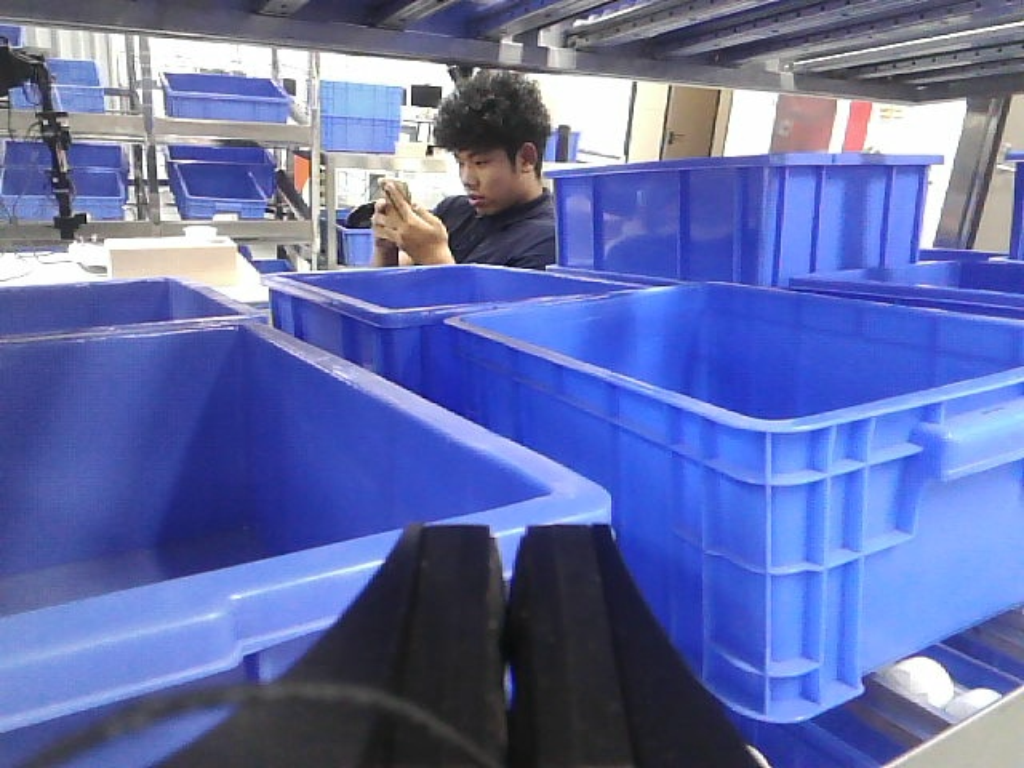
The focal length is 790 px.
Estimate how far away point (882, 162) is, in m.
0.962
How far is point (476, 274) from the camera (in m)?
1.069
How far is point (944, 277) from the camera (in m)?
1.019
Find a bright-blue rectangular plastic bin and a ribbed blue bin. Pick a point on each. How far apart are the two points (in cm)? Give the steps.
Bright-blue rectangular plastic bin: pixel (200, 516), depth ≈ 61.3 cm
Ribbed blue bin: pixel (765, 220), depth ≈ 89.1 cm
Offset across the image ≈ 59.7 cm
Depth offset = 89.1 - 61.3 = 27.8 cm
Straight-line distance = √(offset across the image² + depth offset²) = √(59.7² + 27.8²) = 65.9 cm
